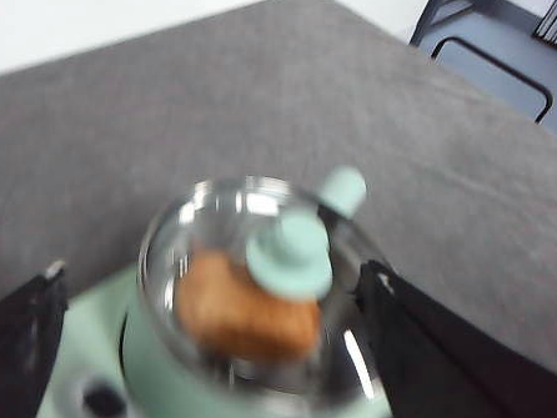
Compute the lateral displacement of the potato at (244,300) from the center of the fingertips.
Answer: 16 mm to the right.
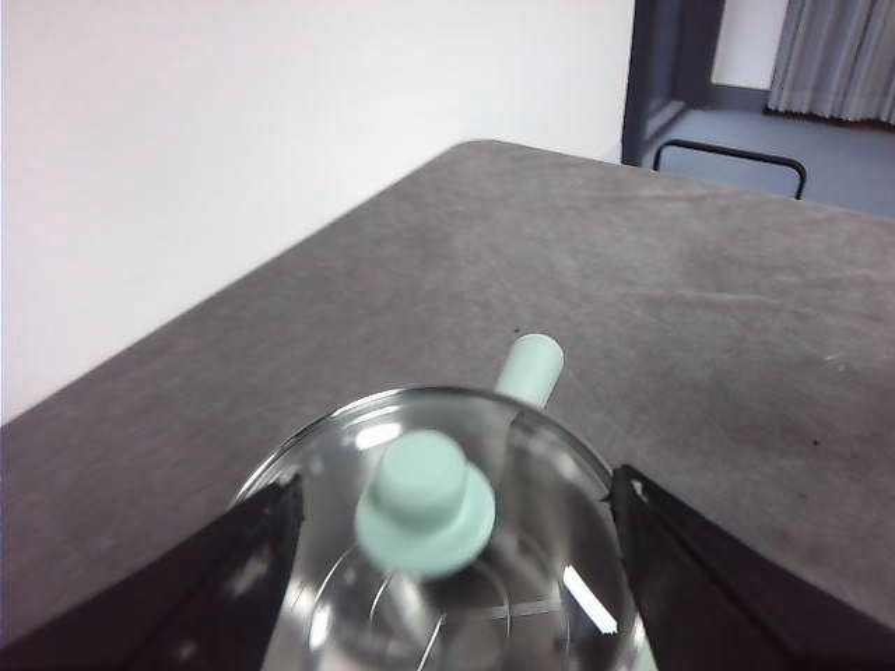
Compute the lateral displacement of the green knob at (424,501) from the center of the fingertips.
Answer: 12 mm to the left.
